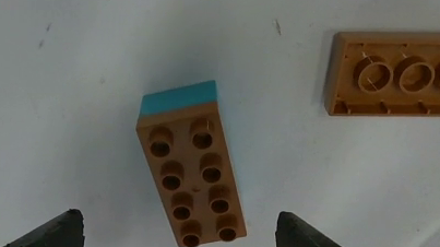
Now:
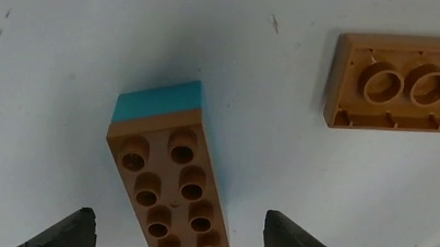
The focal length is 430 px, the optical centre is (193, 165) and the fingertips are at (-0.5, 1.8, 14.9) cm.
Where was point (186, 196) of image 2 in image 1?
[206, 179]
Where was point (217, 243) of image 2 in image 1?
[235, 224]
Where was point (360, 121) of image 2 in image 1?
[357, 110]
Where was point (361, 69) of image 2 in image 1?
[355, 63]
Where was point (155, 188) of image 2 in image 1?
[179, 173]
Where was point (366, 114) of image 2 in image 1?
[362, 103]
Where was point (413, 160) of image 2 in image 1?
[406, 144]
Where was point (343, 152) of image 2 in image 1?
[344, 139]
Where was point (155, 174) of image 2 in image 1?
[178, 162]
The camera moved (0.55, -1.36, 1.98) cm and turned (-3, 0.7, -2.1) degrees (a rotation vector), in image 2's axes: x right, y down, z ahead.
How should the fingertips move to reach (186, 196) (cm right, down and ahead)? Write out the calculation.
Same point in image 1: (206, 179)
Lens distortion: small
Corrected for the turn = (206, 179) rotated by (3, -0.7, 2.1) degrees = (201, 157)
Disparity in y = 157 − 196 = -39 px
Pixels from centre = 157 − 165 = -8 px
Depth = (focal length × move down − pixels from centre × move ahead) ÷ disparity = (430 × (-1.36) − (-8) × 1.98) ÷ (-39) = (-584.8 − (-15.84)) ÷ (-39) = -568.96 ÷ (-39) = 14.6 cm
Right of the camera = (x − centre x) × depth ÷ focal length = (186 − 193) × 14.6 ÷ 430 = -0.2 cm
Down from the camera = (y − centre y) × depth ÷ focal length = (196 − 165) × 14.6 ÷ 430 = 1.1 cm
From the fingertips = (right, down, depth) − fingertips = (-0.2, 1.1, 14.6) − (-0.5, 1.8, 14.9) = (0.3, -0.7, -0.3) cm
Between the fingers? yes
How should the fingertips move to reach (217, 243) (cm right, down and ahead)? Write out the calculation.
Same point in image 1: (235, 224)
Lens distortion: small
Corrected for the turn = (235, 224) rotated by (3, -0.7, 2.1) degrees = (228, 203)
Disparity in y = 203 − 243 = -40 px
Pixels from centre = 203 − 165 = 38 px
Depth = (focal length × move down − pixels from centre × move ahead) ÷ disparity = (430 × (-1.36) − 38 × 1.98) ÷ (-40) = (-584.8 − 75.24) ÷ (-40) = -660.04 ÷ (-40) = 16.5 cm
Right of the camera = (x − centre x) × depth ÷ focal length = (217 − 193) × 16.5 ÷ 430 = 0.9 cm
Down from the camera = (y − centre y) × depth ÷ focal length = (243 − 165) × 16.5 ÷ 430 = 3.0 cm
From the fingertips = (right, down, depth) − fingertips = (0.9, 3.0, 16.5) − (-0.5, 1.8, 14.9) = (1.4, 1.2, 1.6) cm
Between the fingers? no
